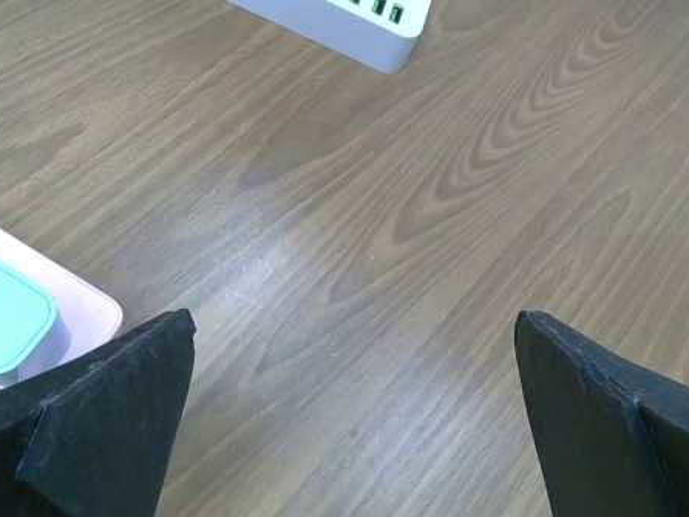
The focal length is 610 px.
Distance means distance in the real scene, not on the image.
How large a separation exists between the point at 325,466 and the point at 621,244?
20.6 cm

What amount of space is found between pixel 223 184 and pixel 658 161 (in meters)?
0.264

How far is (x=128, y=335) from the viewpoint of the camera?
12.5 cm

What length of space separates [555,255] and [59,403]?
10.76 inches

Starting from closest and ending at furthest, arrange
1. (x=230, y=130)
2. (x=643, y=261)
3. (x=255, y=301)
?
(x=255, y=301), (x=230, y=130), (x=643, y=261)

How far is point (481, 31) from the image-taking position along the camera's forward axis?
35.1 cm

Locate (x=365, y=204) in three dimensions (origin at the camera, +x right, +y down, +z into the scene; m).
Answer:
(0.010, -0.026, 0.292)

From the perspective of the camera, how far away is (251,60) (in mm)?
300

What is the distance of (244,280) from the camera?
0.866ft

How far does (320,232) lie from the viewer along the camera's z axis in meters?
0.281

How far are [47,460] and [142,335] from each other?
0.130 ft

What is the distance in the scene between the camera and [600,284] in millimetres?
318

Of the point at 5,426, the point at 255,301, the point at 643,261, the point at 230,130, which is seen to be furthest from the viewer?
the point at 643,261

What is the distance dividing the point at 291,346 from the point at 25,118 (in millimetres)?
147

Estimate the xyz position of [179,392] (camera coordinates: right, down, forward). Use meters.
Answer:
(-0.038, 0.031, 0.143)

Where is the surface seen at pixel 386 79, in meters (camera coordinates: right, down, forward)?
(0.023, -0.095, 0.320)

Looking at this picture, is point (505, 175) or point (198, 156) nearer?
point (198, 156)

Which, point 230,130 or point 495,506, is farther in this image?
point 230,130

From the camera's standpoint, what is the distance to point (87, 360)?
11.1 centimetres

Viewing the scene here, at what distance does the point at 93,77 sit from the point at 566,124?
25.3 cm

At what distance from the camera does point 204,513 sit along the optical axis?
0.758 feet

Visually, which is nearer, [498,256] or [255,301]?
[255,301]

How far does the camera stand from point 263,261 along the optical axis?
26.9cm
